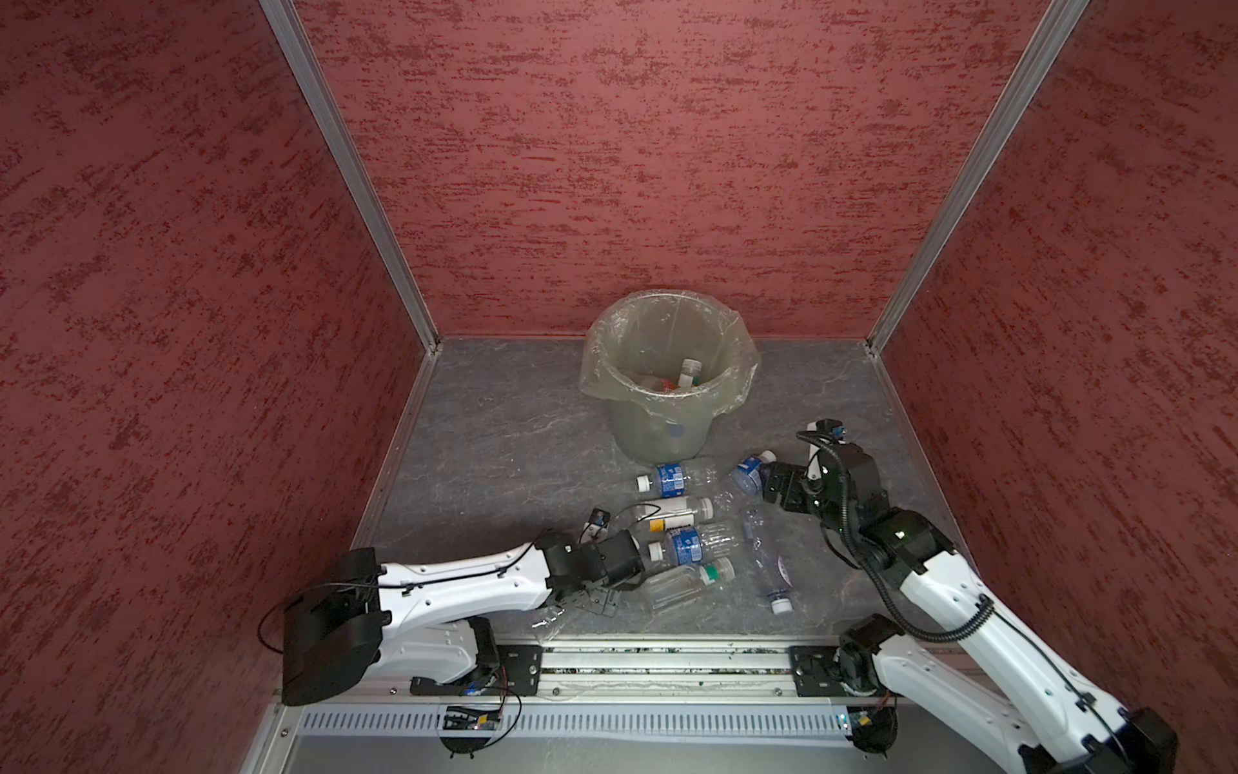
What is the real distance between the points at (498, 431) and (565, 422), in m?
0.152
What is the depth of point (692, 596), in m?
0.789
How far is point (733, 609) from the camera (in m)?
0.826
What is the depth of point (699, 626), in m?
0.809
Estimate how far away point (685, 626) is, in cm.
80.9
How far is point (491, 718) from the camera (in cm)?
72.5
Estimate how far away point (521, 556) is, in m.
0.540
